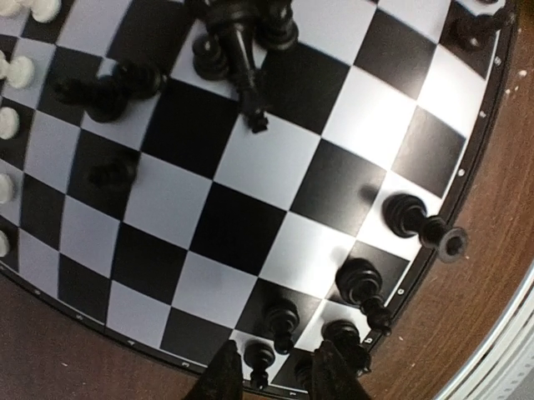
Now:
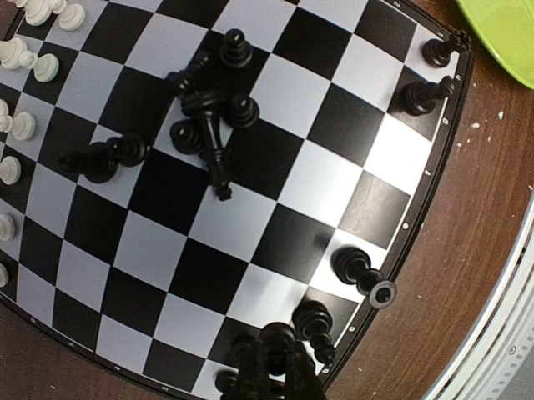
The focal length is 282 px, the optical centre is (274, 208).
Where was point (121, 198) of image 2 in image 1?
[132, 139]
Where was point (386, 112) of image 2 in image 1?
[438, 43]
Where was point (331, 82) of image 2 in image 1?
[377, 7]
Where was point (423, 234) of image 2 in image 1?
[474, 186]
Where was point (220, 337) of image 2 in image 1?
[251, 302]
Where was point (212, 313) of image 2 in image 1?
[242, 274]
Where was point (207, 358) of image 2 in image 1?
[234, 328]
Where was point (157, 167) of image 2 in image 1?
[175, 99]
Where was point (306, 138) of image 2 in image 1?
[353, 65]
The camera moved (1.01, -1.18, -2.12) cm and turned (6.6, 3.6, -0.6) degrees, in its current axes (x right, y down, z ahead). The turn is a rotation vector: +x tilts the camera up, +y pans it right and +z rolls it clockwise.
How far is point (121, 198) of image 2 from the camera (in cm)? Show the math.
In image 1: (132, 139)
Lens distortion: too large to triangulate
Depth by eye: about 12.1 cm
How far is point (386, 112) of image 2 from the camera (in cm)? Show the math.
In image 1: (438, 43)
Lens distortion: too large to triangulate
Depth by eye: about 12.8 cm
